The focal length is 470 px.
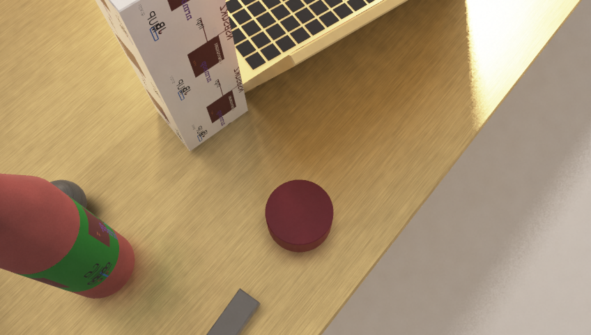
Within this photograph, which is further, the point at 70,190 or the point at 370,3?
the point at 370,3

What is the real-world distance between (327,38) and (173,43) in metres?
0.112

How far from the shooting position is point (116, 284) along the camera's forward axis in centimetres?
40.4

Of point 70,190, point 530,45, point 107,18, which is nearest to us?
point 107,18

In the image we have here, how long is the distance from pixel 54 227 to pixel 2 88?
288 millimetres

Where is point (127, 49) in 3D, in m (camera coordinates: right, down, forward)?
(-0.128, -0.090, 0.363)

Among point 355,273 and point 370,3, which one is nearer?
point 355,273

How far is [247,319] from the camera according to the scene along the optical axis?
15.47 inches

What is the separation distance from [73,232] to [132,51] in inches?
5.35

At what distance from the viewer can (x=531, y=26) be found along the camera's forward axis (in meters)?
0.524

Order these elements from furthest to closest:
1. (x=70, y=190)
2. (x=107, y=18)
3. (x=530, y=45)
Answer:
(x=530, y=45) > (x=70, y=190) > (x=107, y=18)

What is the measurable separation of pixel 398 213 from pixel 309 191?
8.9cm

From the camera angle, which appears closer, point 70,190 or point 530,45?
point 70,190

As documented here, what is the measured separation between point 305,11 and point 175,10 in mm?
233

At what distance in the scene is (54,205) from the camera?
0.295 m

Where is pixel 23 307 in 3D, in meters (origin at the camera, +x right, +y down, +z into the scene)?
(-0.237, 0.121, 0.413)

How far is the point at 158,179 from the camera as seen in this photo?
458mm

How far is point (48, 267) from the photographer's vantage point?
0.309m

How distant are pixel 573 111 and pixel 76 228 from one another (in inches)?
48.90

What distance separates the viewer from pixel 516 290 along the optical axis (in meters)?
1.031

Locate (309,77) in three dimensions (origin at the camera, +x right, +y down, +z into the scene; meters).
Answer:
(0.015, -0.095, 0.501)

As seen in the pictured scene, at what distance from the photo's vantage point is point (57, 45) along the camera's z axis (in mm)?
521

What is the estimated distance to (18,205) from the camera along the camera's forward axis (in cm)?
27.0
